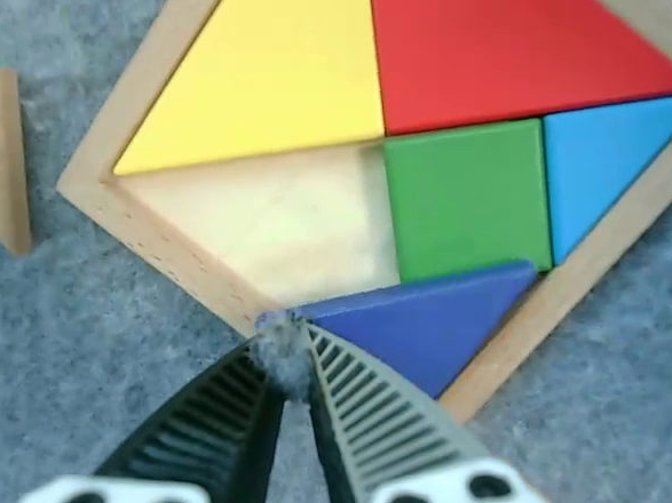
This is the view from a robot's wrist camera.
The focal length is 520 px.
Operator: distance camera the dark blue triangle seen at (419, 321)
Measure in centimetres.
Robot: roughly 12.8 centimetres
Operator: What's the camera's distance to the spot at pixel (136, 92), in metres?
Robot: roughly 0.132 metres
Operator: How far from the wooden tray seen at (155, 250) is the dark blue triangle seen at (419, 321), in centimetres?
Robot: roughly 7.3 centimetres
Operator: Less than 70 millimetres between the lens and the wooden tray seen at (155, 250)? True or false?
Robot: false
